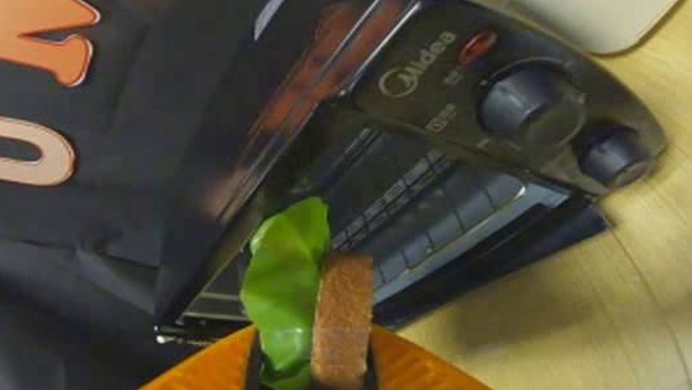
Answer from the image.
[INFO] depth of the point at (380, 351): 12 centimeters.
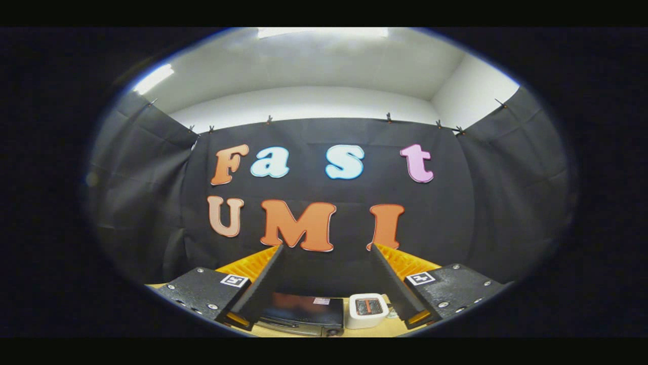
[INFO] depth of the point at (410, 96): 248 centimeters.
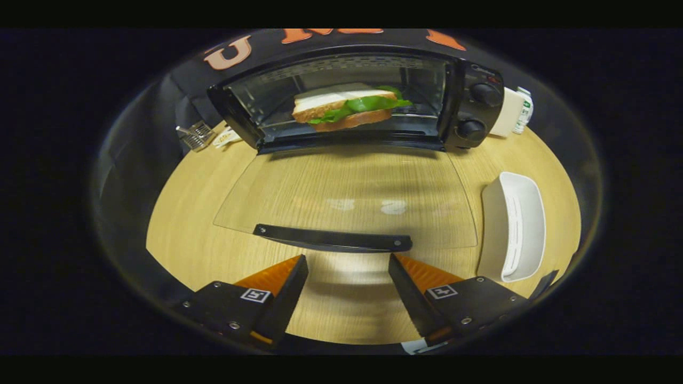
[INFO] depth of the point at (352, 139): 23 centimeters.
